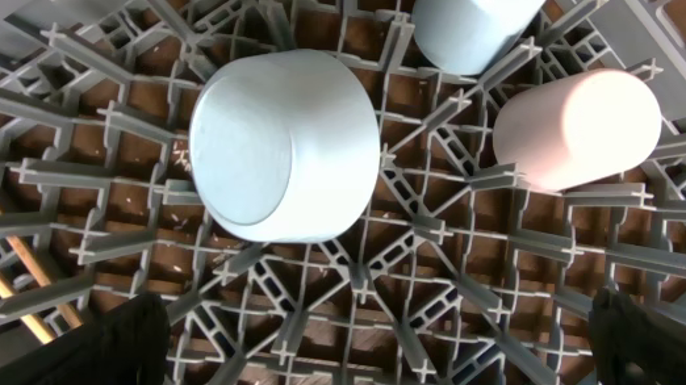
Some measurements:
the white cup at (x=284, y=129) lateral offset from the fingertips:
Left by 4.2 cm.
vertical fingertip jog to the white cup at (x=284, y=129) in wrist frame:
Up by 0.4 cm.
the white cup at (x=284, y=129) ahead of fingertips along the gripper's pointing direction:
12.4 cm.
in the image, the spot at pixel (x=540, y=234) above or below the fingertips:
Above.
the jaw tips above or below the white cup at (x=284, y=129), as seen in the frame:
Below.
